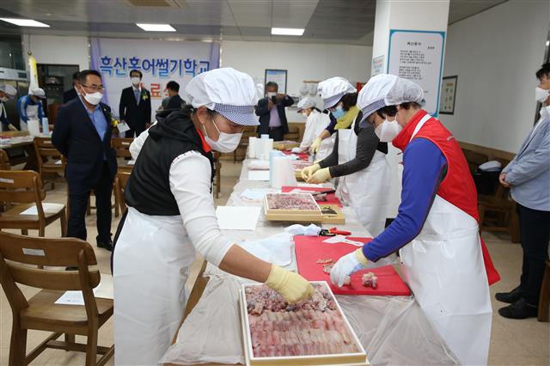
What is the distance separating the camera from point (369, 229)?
2.78 m

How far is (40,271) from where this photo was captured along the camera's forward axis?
1.53m

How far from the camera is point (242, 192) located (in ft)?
8.66

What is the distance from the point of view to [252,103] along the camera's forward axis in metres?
1.32

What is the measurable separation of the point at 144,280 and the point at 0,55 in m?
8.52

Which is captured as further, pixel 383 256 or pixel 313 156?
pixel 313 156

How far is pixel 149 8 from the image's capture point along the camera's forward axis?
5.63 meters

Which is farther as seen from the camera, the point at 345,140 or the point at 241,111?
the point at 345,140

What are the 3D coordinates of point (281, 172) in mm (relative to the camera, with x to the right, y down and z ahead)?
(45, -74, 2768)

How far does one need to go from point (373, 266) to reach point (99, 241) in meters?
2.92

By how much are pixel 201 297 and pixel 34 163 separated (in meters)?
5.67

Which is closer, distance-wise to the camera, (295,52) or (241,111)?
(241,111)

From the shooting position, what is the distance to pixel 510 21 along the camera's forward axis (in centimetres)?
473

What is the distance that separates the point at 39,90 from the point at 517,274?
6.91m

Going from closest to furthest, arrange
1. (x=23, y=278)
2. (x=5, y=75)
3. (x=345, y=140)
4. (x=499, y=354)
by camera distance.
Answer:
(x=23, y=278)
(x=499, y=354)
(x=345, y=140)
(x=5, y=75)

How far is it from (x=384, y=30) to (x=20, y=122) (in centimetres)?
707

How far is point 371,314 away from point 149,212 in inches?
31.5

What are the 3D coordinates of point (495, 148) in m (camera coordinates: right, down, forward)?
(2.76, -0.44, 5.01)

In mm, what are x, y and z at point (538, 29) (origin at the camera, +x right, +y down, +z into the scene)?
(2800, -1630, 4246)

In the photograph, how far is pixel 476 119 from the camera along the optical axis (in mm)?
5488

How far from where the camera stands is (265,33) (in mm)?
7559

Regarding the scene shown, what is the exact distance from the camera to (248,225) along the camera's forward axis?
198cm

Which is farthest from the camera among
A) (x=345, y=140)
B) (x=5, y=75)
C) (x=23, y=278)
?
(x=5, y=75)
